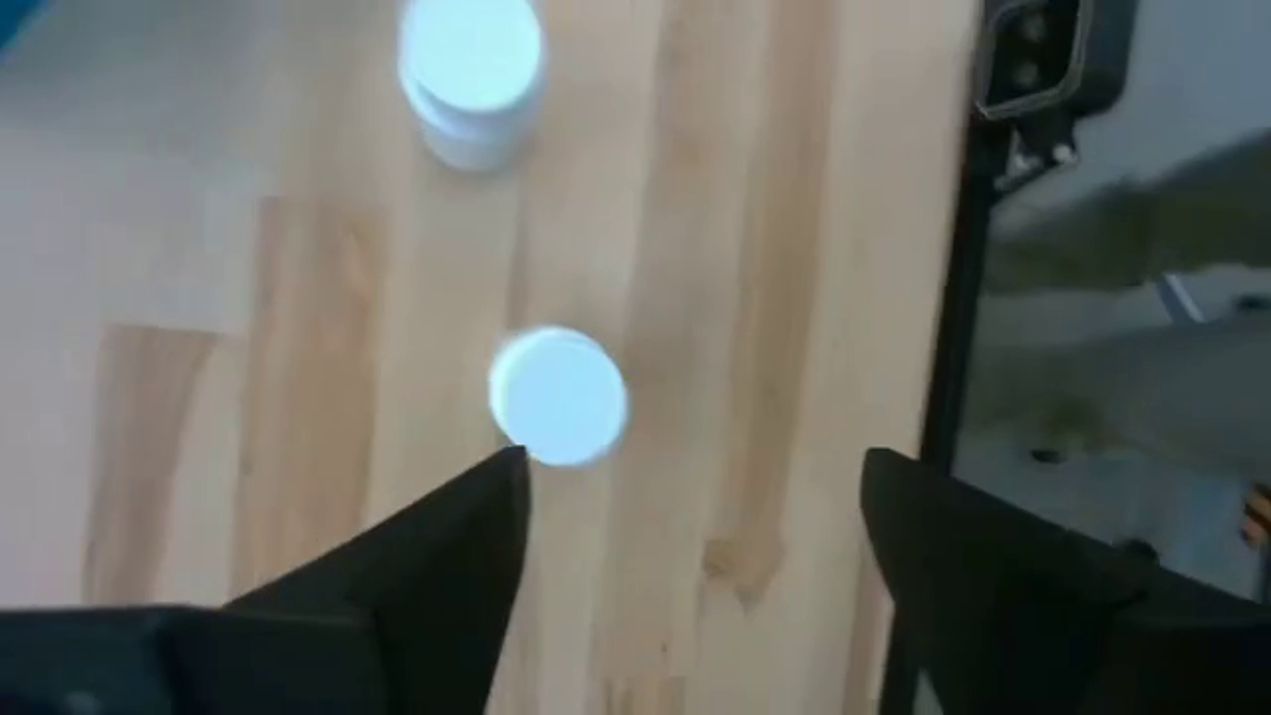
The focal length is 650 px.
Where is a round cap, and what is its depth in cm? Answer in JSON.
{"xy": [559, 390], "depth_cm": 19.4}
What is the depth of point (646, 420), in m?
0.28
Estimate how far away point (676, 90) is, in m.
0.26
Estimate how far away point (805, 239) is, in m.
0.28
